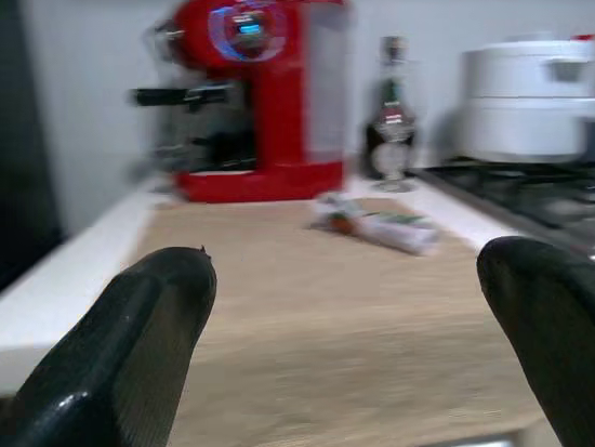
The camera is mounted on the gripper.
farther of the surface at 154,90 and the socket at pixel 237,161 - no socket in this image
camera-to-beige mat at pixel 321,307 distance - 29.8 centimetres
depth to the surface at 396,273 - 34.5 centimetres
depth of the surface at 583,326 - 6.6 centimetres
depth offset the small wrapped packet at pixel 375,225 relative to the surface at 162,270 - 32.0 centimetres
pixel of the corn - no corn visible
